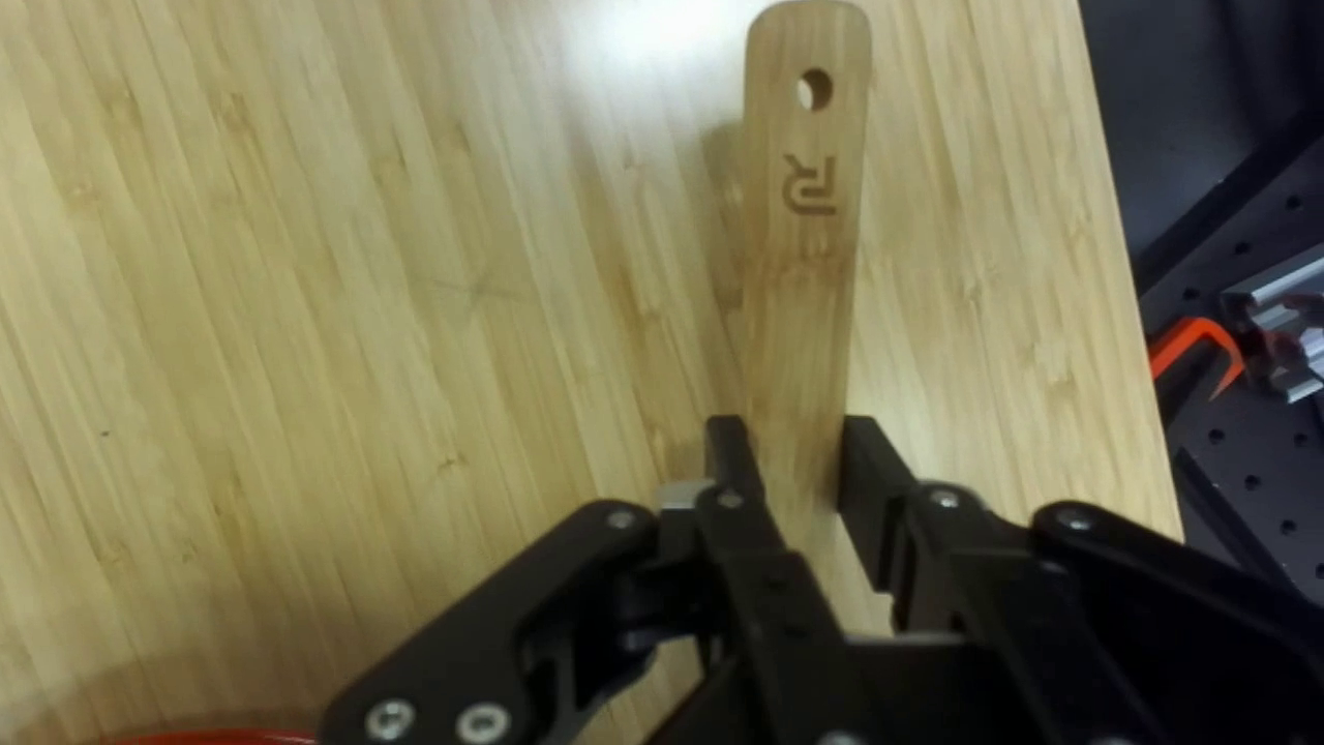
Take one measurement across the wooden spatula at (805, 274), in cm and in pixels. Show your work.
Actual span ≈ 2.1 cm
Endpoints: (745, 271), (854, 278)
Apparent span = √((854 - 745)² + (278 - 271)²) = 109 px
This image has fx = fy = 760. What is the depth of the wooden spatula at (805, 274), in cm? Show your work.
Depth = focal length · actual span / apparent span = 760 · 2.1 / 109 = 14.6 cm
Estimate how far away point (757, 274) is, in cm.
14.5
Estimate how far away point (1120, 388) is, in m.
0.207
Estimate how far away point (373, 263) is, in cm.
18.9
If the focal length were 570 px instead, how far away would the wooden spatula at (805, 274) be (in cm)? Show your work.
Depth = focal length · actual span / apparent span = 570 · 2.1 / 109 = 11.0 cm
